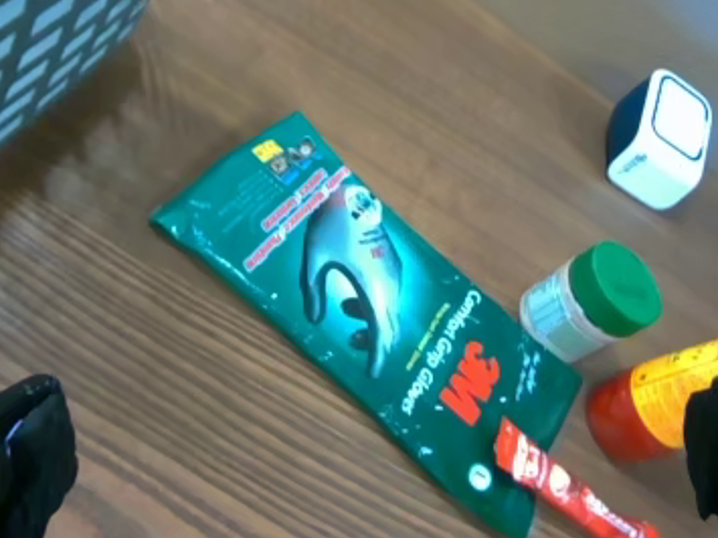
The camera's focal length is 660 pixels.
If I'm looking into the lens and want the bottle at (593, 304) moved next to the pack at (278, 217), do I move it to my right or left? right
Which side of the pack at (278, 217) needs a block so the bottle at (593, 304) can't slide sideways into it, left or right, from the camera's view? right
